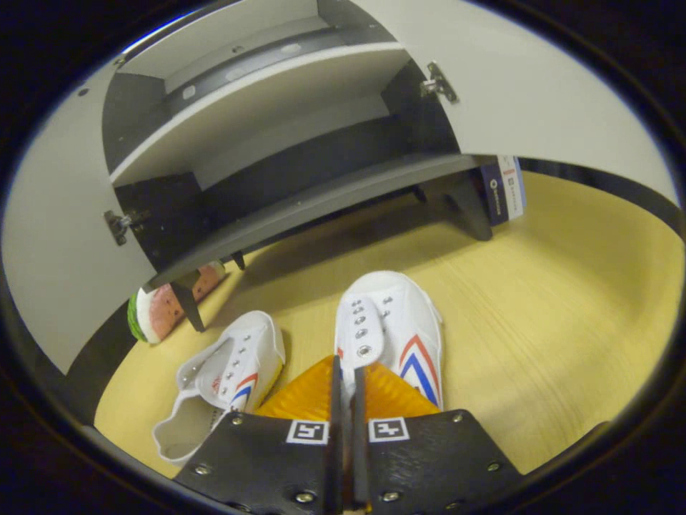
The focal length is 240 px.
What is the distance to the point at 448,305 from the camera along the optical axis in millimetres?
194

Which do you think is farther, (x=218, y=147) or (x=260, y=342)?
(x=218, y=147)

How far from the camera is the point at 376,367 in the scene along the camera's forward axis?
0.12 meters

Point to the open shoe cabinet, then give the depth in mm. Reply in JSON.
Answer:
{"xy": [286, 143], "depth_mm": 434}

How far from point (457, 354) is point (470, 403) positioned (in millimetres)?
48

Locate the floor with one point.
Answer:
(551,315)

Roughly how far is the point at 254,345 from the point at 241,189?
0.43m

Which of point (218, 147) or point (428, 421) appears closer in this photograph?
point (428, 421)

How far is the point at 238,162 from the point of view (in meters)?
0.44

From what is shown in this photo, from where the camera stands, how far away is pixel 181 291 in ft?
0.92

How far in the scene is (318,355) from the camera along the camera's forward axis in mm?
195

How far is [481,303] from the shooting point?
0.583 feet

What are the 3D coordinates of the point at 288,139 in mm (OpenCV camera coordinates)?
(-119, -291, 430)

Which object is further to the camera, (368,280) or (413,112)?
(413,112)

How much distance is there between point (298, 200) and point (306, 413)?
279 millimetres

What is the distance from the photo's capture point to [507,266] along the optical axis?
7.94 inches

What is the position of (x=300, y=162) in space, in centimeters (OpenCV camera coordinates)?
(-9.3, -23.8, 45.9)

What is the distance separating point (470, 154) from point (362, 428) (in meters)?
0.27

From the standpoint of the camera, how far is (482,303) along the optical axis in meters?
0.18
